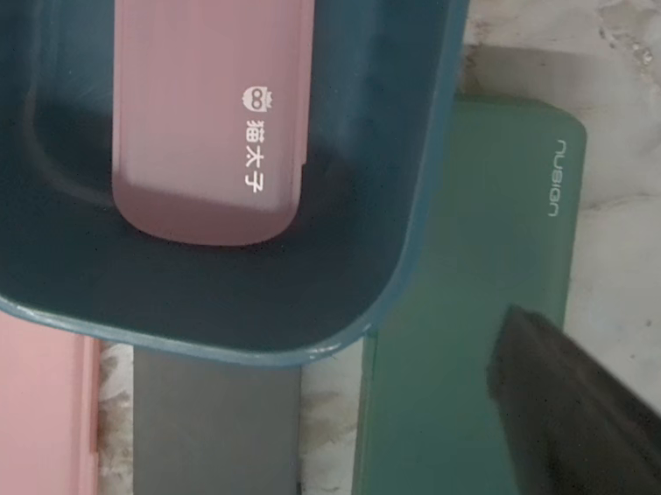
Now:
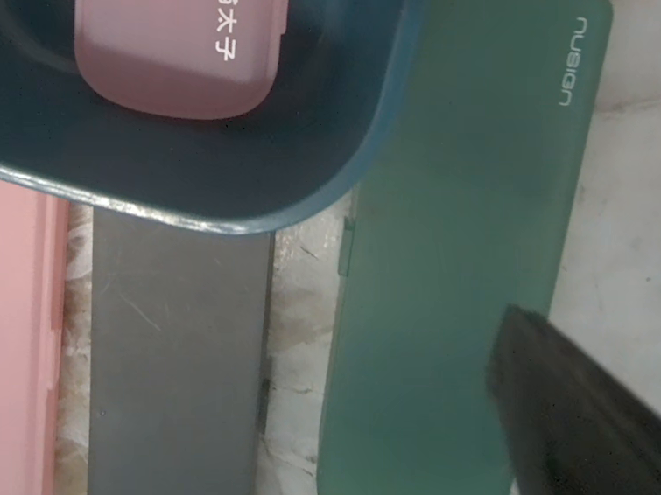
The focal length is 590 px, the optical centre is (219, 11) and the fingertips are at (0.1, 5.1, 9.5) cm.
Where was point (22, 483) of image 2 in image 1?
out of view
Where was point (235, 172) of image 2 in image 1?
[267, 301]
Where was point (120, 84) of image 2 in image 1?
[155, 217]
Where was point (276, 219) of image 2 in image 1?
[316, 350]
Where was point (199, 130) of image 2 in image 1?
[229, 256]
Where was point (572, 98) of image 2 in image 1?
[558, 209]
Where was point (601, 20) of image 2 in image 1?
[577, 141]
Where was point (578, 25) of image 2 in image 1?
[559, 146]
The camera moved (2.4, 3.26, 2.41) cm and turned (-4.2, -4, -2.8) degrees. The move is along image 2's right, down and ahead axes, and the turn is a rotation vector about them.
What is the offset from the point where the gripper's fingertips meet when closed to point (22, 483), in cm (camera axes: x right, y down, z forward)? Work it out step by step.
In image 1: out of view, so can't triangulate
Estimated depth ≈ 26.0 cm
Right of the camera ≈ -8.7 cm
Down from the camera ≈ 19.4 cm
Offset = (right, down, depth) − fingertips = (-8.7, 19.4, 26.0) − (0.1, 5.1, 9.5) = (-8.8, 14.3, 16.5) cm
Is that point where the fingertips would close? no
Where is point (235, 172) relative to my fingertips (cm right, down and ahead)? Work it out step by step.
In image 1: (267, 301)
Lens distortion: small, but non-square pixels can throw off triangulation
Estimated depth ≈ 18.5 cm
Right of the camera ≈ 0.5 cm
Down from the camera ≈ 4.7 cm
Offset = (right, down, depth) − fingertips = (0.5, 4.7, 18.5) − (0.1, 5.1, 9.5) = (0.4, -0.4, 9.0) cm
Is that point where the fingertips would close? no
